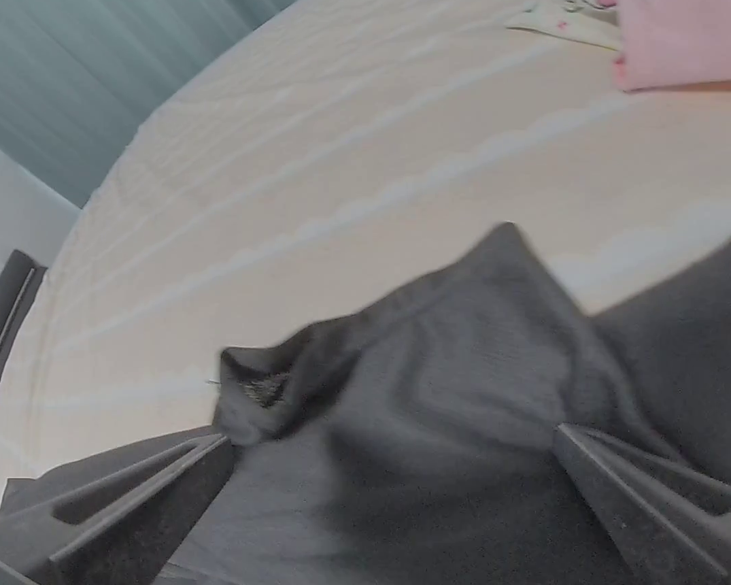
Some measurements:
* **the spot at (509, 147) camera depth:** 5.9in
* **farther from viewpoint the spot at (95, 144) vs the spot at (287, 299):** the spot at (95, 144)
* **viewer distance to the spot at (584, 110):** 5.3in
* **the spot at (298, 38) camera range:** 18.8in
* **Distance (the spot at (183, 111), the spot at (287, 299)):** 28.9in
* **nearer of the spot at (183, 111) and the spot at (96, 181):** the spot at (183, 111)
